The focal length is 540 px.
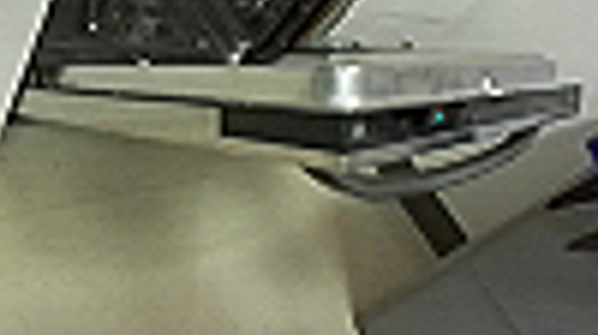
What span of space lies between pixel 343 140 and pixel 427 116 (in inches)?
5.42

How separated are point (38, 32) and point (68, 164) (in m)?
0.333

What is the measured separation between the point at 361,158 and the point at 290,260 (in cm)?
86.3

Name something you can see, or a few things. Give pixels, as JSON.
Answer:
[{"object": "dishwasher door", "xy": [331, 92]}]

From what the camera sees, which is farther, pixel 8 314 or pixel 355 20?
pixel 355 20

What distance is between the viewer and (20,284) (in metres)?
0.881

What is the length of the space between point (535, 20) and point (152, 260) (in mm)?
1044

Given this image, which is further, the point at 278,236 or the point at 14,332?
the point at 278,236

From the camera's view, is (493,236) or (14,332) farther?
(493,236)

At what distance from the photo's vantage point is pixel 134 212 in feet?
3.612

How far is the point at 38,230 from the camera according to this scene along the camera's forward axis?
3.123ft

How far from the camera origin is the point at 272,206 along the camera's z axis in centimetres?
137.0

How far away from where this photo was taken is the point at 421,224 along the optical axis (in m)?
1.645

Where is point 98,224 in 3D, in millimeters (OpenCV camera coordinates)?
(-395, 112, 1035)

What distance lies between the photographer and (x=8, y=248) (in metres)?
0.900

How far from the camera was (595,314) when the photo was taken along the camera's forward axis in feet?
3.138

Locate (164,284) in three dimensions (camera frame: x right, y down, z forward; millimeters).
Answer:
(-265, 229, 1050)

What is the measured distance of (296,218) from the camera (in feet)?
4.590
